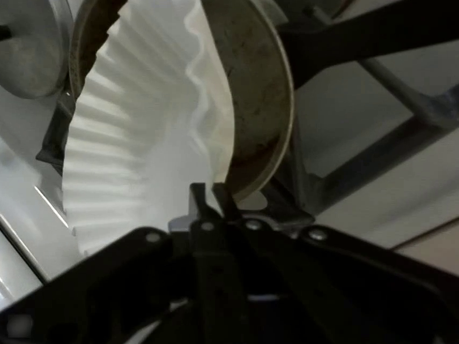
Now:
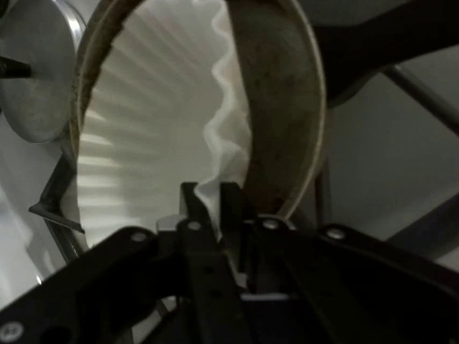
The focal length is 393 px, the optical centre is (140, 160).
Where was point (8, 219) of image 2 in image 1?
[16, 166]
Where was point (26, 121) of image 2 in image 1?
[15, 79]
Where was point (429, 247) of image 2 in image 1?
[372, 167]
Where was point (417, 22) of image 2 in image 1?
[359, 36]
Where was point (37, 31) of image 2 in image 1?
out of view
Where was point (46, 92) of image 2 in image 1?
[31, 52]
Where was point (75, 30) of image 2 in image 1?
out of view
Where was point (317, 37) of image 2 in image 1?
[286, 42]
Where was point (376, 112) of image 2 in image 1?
hidden
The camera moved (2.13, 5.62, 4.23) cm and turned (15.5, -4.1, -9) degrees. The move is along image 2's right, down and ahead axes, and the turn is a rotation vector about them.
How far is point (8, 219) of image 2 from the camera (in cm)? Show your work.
In image 1: (16, 166)
Lens distortion: small
Without the rotation = (16, 166) rotated by (-15.5, 4.1, 9) degrees = (35, 256)
Disparity in y = 256 - 219 = 37 px
Pixels from centre = 256 - 160 = 96 px
Depth = (focal length × move down - pixels from centre × move ahead) / disparity = (393 × 5.62 - 96 × 4.23) / 37 = (2208.66 - 406.08) / 37 = 1802.58 / 37 = 48.7 cm
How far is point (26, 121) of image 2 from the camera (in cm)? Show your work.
In image 1: (15, 79)
Lens distortion: small
Without the rotation = (15, 79) rotated by (-15.5, 4.1, 9) degrees = (53, 171)
Disparity in y = 171 - 121 = 50 px
Pixels from centre = 171 - 160 = 11 px
Depth = (focal length × move down - pixels from centre × move ahead) / disparity = (393 × 5.62 - 11 × 4.23) / 50 = (2208.66 - 46.53) / 50 = 2162.13 / 50 = 43.2 cm
